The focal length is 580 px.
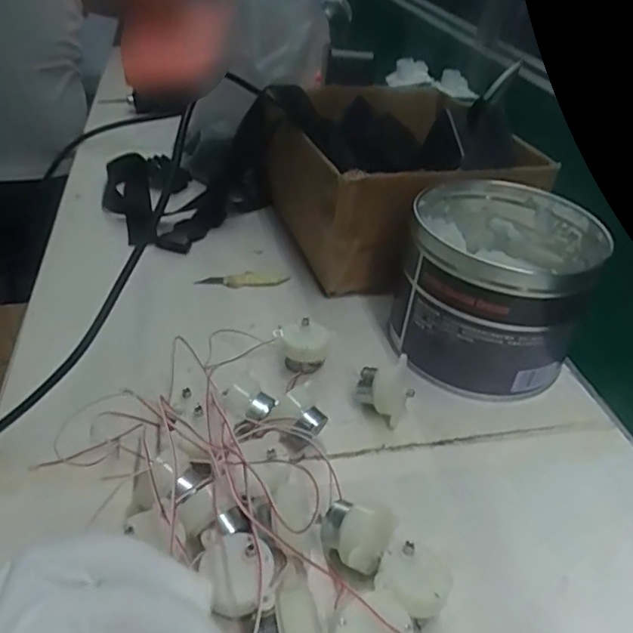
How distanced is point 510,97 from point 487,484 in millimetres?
601

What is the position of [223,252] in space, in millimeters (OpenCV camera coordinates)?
(-81, -55, 498)

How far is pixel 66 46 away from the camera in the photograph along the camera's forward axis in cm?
88.3

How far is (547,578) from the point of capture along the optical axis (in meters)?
0.29

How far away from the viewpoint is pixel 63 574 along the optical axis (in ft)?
0.62

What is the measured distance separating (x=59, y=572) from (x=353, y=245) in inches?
12.00

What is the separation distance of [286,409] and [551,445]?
17.1cm

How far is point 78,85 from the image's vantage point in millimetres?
967

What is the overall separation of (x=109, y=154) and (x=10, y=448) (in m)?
0.38

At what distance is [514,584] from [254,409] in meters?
0.16

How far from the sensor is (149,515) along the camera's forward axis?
0.883 ft

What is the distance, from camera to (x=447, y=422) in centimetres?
36.3

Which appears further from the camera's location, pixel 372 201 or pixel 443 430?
pixel 372 201

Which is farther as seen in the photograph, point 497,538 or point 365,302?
point 365,302

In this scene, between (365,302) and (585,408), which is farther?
(365,302)

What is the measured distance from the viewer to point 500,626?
0.27m

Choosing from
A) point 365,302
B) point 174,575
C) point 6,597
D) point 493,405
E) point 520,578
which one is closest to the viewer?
point 6,597

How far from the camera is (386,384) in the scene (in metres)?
0.36

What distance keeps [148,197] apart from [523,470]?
16.69 inches

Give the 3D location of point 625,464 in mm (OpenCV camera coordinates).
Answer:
(188, 90, 351)

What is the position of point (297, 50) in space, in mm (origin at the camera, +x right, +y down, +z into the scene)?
(-17, -245, 532)

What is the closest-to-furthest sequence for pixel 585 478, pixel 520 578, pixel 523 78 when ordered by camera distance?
pixel 520 578, pixel 585 478, pixel 523 78

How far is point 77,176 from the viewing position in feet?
1.95
